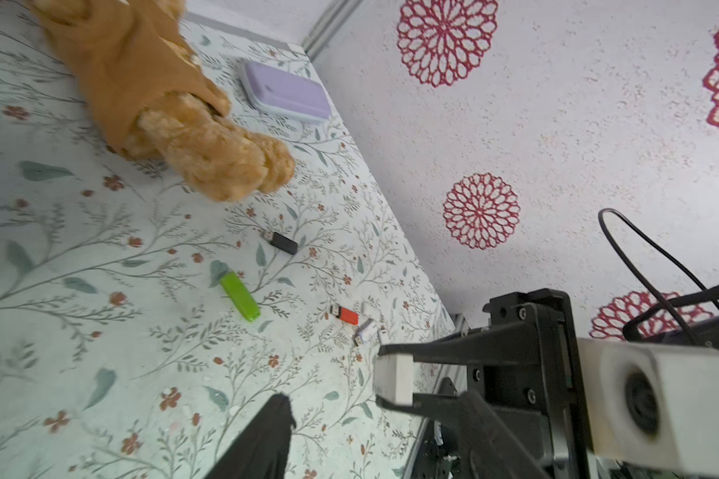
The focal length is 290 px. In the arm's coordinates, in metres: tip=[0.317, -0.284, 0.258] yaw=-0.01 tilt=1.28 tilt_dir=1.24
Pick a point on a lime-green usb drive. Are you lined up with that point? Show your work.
Lime-green usb drive: pixel (236, 291)
Going straight down, the gripper lands at: (142, 458)
Error right in the picture ≈ 0.028 m
Error up in the picture ≈ 0.152 m
Picture right, in the arm's axes = (cos(yaw), sin(yaw)) = (cos(-0.01), sin(-0.01)) = (1.000, -0.010)
Picture up, in the arm's axes = (-sin(yaw), cos(yaw)) = (0.010, 1.000)
Move = error right · picture right + error up · picture up = 0.028 · (1.000, -0.010) + 0.152 · (0.010, 1.000) = (0.030, 0.152) m
New position = tip + move = (0.317, -0.284) + (0.030, 0.152) = (0.347, -0.132) m
Length of the move = √(0.030² + 0.152²) = 0.155 m
Lined up (within 0.02 m)? 0.155 ≥ 0.02, so no
